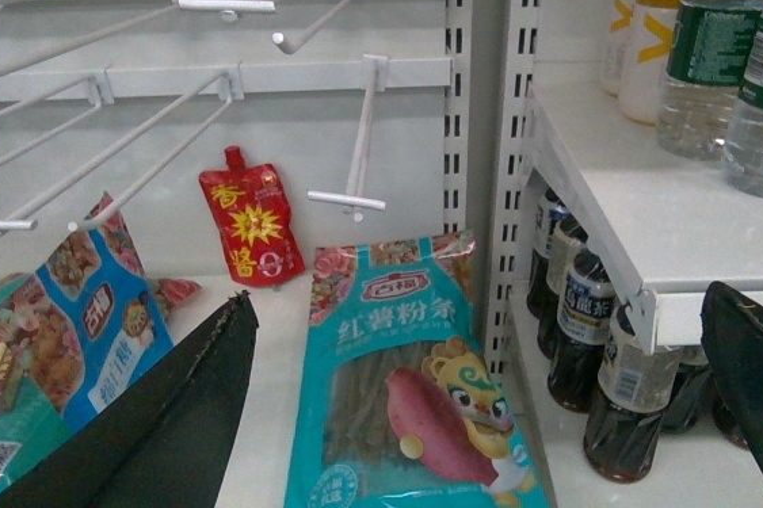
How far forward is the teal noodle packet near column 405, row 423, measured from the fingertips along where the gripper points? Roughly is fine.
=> 0.21 meters
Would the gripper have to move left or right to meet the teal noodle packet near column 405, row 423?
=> Left
